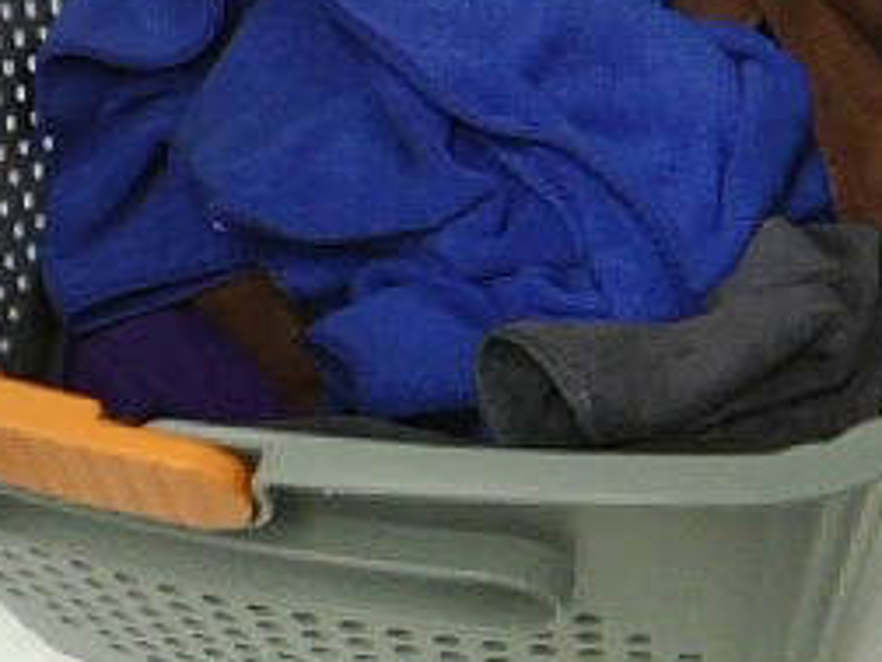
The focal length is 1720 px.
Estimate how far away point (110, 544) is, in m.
0.344
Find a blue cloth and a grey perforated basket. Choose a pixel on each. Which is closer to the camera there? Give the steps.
Blue cloth: at (372, 61), depth ~ 45.5 cm
Grey perforated basket: at (530, 604), depth ~ 33.4 cm
Comparison: 33.4 < 45.5
Answer: grey perforated basket
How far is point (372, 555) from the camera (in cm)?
31.0
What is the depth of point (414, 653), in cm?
37.8
